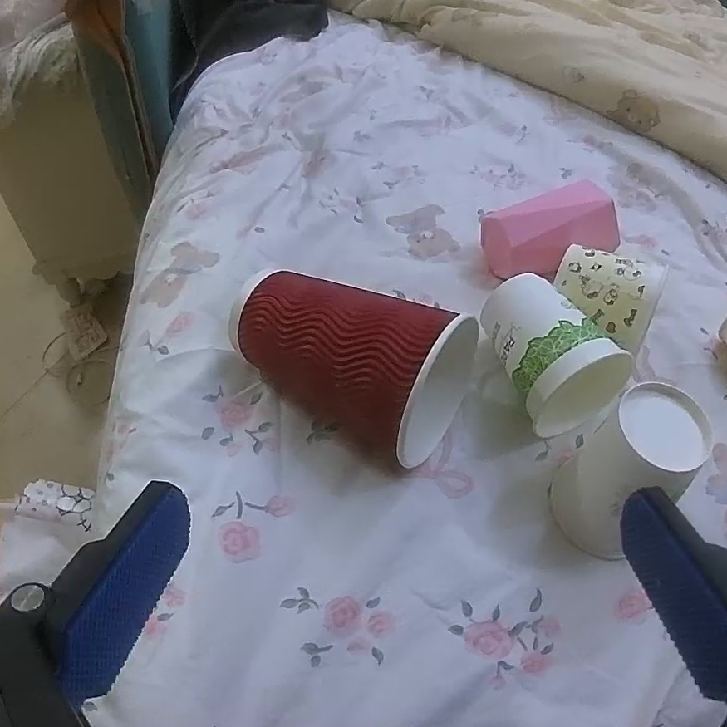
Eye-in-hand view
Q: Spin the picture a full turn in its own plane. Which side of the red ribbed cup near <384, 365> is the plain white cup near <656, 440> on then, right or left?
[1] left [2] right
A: 2
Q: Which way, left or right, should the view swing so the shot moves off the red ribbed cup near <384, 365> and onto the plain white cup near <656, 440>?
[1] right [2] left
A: 1
